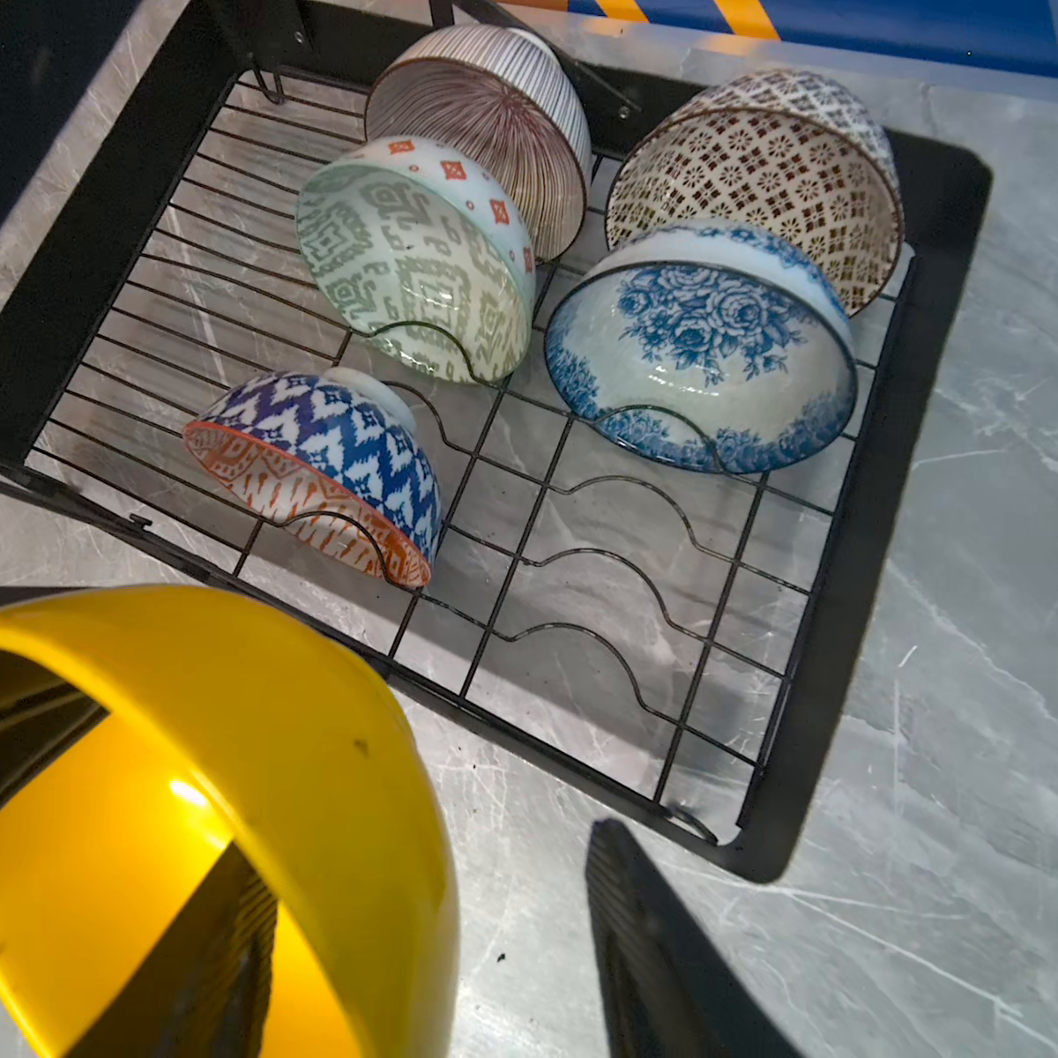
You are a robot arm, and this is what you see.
**Question:** depth from camera for the pink striped bowl at 460,90
**Answer:** 29.4 centimeters

**Question:** To grasp the blue-and-white floral bowl at 702,332, what opening width is needed?
**Answer:** 11.6 centimeters

